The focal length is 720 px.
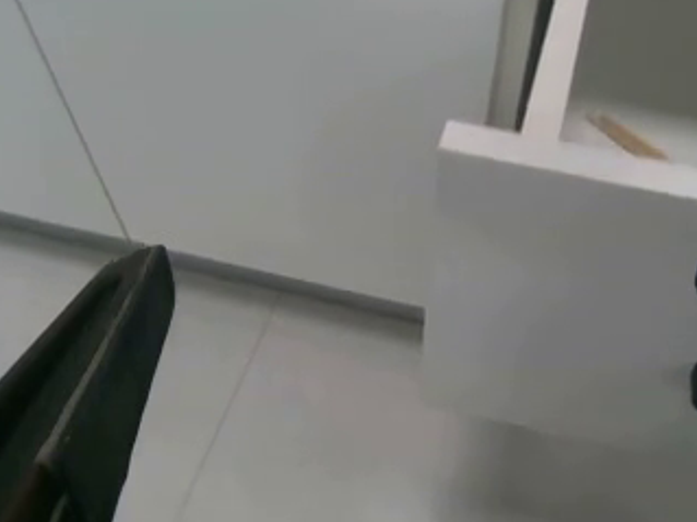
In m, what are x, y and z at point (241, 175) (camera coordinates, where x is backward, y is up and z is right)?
(-0.693, 0.081, -0.102)

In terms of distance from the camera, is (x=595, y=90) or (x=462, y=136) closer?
(x=462, y=136)

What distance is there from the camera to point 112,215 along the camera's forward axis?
80.5 centimetres

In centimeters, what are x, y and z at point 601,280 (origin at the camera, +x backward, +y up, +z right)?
(-32.2, -0.8, 11.5)

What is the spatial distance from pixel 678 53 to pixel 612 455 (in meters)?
0.411

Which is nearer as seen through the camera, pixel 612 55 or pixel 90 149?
pixel 612 55

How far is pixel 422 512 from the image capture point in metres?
0.736

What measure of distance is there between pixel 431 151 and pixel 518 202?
303 mm

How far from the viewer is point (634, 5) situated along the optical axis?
25.38 inches

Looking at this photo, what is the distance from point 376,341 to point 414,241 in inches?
8.12

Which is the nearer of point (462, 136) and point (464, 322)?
point (462, 136)

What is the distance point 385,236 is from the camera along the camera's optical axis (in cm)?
69.7

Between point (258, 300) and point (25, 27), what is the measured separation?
40.4 cm

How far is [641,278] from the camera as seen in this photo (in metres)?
0.314

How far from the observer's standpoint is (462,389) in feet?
1.414

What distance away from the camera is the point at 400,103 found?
56.9 centimetres

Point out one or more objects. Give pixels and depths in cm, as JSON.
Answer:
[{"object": "floor", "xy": [204, 433], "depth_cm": 81.0}]

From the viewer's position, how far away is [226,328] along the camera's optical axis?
88.4 cm
